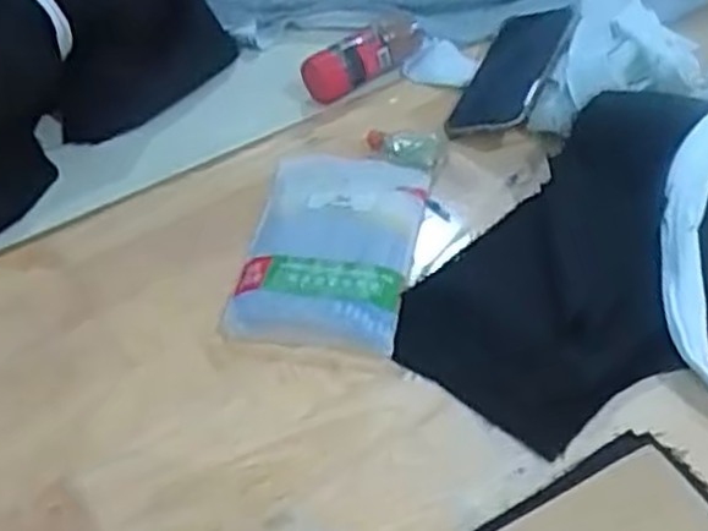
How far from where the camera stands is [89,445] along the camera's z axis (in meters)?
0.545

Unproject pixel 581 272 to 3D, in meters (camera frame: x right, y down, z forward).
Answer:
(0.141, 0.004, 0.558)

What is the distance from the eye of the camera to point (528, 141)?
0.694m

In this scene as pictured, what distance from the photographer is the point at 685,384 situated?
1.724 ft

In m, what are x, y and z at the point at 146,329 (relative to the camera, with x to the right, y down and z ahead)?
(-0.137, 0.042, 0.603)

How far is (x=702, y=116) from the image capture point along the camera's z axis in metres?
0.583

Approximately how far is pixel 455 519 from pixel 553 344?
12.4cm

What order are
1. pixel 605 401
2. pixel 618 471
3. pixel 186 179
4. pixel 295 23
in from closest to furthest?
pixel 618 471 → pixel 605 401 → pixel 186 179 → pixel 295 23

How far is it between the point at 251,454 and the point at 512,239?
8.72 inches

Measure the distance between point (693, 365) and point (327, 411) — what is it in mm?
219

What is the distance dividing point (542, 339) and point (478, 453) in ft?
0.271

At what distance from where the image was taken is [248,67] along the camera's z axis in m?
0.806

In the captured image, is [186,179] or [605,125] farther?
[186,179]

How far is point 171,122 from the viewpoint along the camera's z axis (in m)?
0.743

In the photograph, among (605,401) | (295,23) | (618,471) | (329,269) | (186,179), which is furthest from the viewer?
(295,23)

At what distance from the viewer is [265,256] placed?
0.618m

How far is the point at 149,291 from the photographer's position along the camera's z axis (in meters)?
0.630

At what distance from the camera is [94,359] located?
1.936ft

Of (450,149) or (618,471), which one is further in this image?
(450,149)

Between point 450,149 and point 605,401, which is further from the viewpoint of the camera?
point 450,149

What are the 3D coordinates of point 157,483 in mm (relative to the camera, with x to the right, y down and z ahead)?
(-112, 124, 521)

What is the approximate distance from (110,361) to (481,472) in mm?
247

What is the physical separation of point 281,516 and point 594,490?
0.170m
